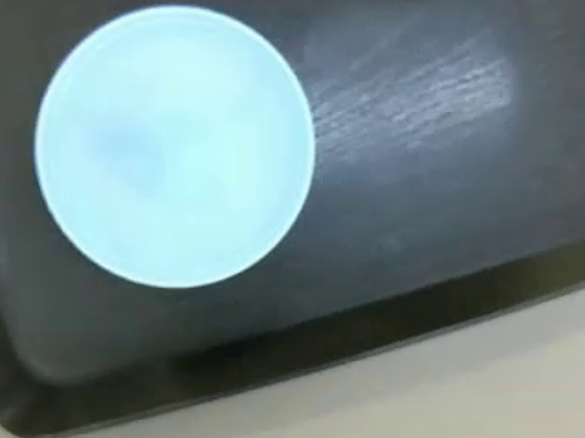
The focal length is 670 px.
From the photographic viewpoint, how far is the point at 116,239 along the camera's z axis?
264 millimetres

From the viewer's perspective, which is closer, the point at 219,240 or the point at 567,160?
the point at 219,240

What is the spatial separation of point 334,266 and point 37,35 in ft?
0.63

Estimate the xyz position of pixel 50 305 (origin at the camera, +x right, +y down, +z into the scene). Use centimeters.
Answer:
(-12.0, 4.2, 31.5)

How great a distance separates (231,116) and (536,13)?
0.669ft

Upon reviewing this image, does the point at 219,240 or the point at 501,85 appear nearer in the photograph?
the point at 219,240

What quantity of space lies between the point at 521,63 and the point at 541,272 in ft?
0.39

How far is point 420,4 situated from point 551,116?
10.2 centimetres

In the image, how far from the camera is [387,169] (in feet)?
1.14

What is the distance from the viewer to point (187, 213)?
0.27m

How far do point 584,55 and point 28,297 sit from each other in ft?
1.13

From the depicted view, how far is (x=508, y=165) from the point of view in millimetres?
365

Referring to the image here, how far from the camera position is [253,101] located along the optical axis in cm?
27.7

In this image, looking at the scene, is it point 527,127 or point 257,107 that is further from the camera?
point 527,127

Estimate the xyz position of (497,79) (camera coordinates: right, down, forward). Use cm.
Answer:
(11.6, -7.9, 35.9)

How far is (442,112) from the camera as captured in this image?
353mm

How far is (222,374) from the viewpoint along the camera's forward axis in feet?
1.06

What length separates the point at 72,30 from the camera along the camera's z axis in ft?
0.99

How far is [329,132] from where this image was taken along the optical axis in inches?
13.26

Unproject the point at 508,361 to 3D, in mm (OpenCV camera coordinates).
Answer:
(133, 85, 385)

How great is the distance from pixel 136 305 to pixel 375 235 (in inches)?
5.07
